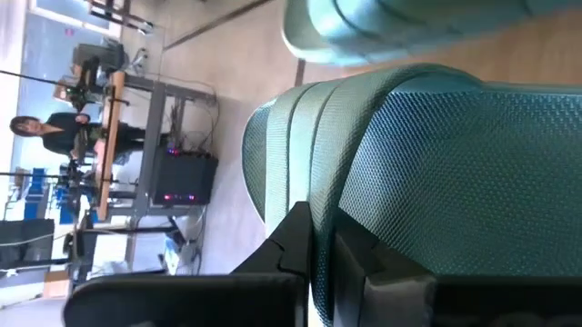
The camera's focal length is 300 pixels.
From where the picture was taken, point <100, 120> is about 263.2 cm away.
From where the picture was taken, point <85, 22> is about 376.3 cm away.
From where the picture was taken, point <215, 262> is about 266.1 cm away.
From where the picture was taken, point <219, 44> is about 280.6 cm away.
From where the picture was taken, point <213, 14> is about 296.6 cm away.
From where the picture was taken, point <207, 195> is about 279.1 cm away.
